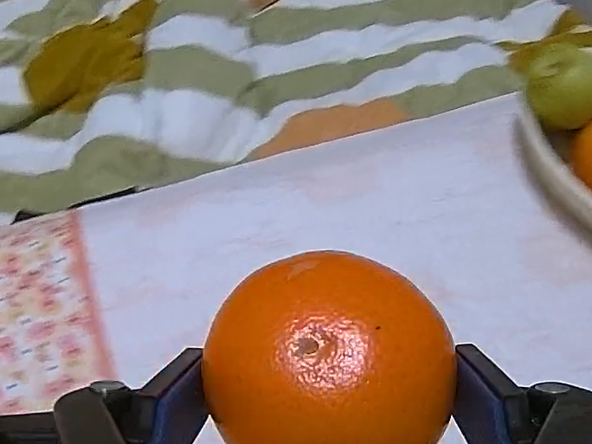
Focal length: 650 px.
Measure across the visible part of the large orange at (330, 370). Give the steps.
Real span ≈ 5.3 cm
Endpoints: (203, 383), (455, 358)
Apparent span = √((455 - 203)² + (383 - 358)²) = 253 px
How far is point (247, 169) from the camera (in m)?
0.383
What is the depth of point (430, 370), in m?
0.129
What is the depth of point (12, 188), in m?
0.564
